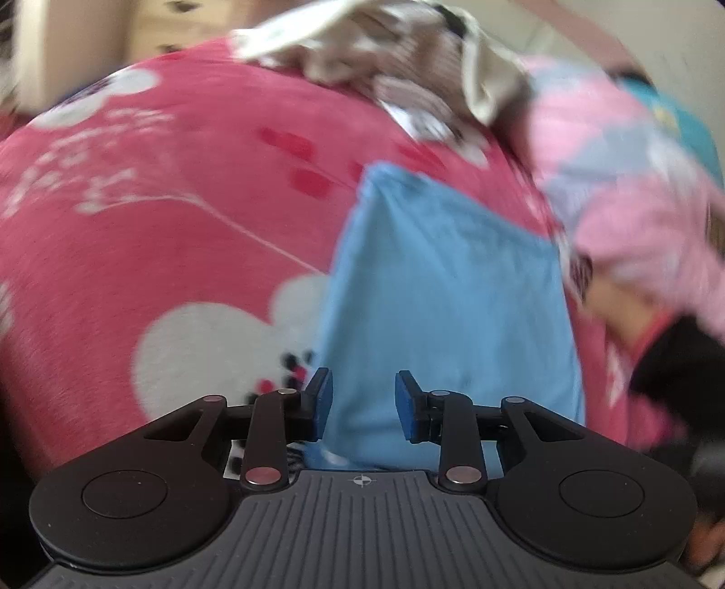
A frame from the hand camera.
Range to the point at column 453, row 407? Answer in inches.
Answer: 3.7 in
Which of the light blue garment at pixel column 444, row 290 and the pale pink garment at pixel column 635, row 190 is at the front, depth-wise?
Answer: the light blue garment
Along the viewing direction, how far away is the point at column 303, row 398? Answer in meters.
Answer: 0.108 m
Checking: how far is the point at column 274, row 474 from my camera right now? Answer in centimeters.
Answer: 6.3 cm
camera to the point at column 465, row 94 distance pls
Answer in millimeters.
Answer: 541 mm
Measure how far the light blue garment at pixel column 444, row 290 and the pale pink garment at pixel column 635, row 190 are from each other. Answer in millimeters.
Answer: 418 mm
